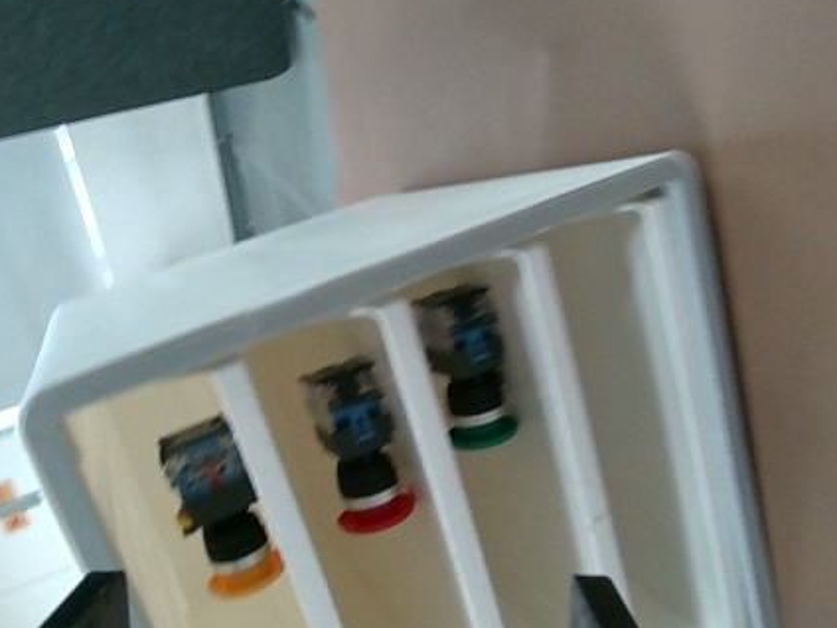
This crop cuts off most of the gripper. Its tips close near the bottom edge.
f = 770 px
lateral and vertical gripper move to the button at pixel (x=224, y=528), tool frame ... 6.8 cm to the left and 4.3 cm down.
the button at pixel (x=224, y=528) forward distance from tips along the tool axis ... 17.5 cm.
